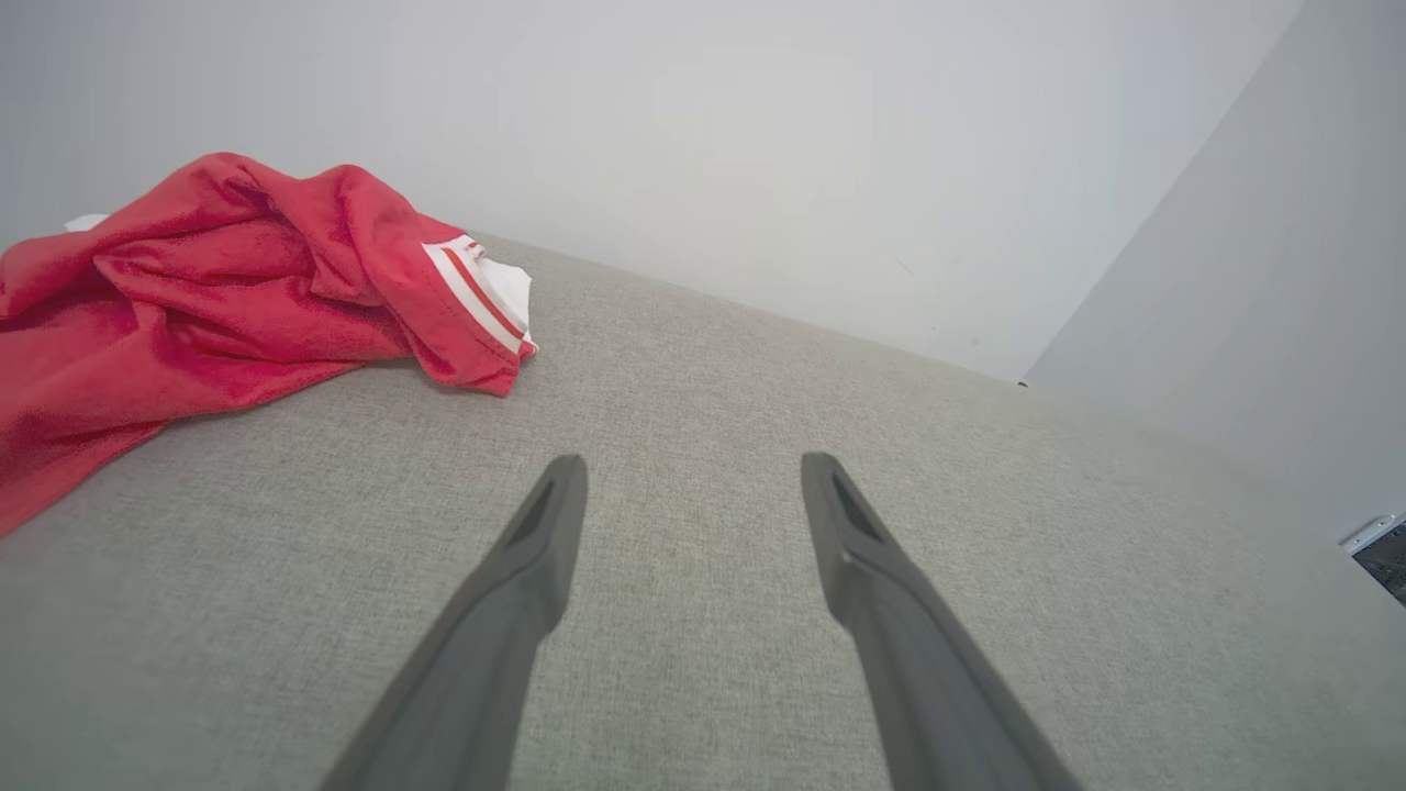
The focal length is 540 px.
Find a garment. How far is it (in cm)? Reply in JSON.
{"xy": [210, 309], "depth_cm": 22.0}
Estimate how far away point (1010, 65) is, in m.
0.554
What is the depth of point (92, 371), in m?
0.179
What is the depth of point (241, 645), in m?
0.162
